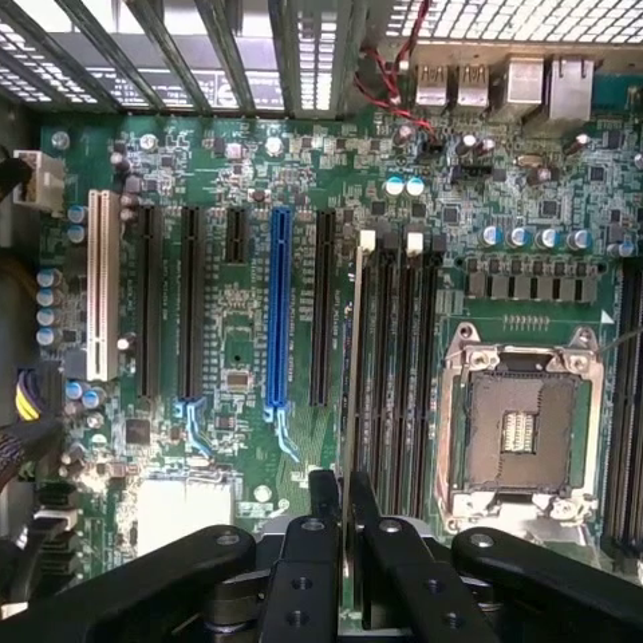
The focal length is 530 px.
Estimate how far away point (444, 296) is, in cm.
24.5
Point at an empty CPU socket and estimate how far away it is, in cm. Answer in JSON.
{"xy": [517, 434], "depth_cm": 24.8}
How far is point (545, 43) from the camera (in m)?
0.20
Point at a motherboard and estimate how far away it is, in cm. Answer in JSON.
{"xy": [235, 335], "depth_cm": 25.0}
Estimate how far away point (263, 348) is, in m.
0.25
